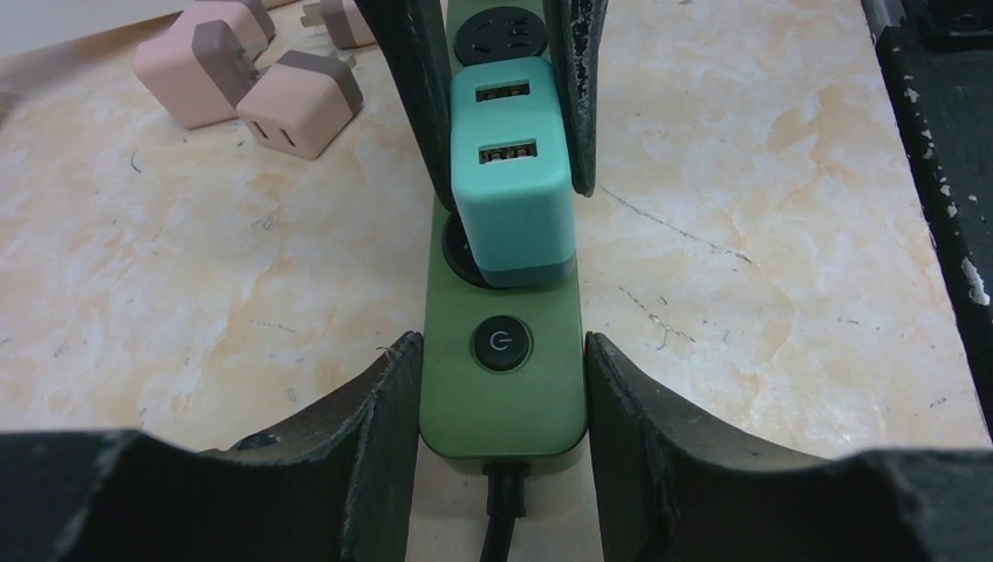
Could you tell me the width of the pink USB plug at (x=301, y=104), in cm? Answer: Something like 5.6 cm.
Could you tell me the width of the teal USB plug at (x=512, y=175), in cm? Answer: Something like 2.5 cm.
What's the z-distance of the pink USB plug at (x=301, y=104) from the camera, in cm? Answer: I'd say 23.0 cm.
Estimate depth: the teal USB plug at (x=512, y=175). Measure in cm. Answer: 10.5 cm.
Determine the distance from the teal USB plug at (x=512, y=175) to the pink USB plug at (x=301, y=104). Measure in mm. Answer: 167 mm
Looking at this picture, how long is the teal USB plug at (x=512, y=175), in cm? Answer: It's 5.6 cm long.
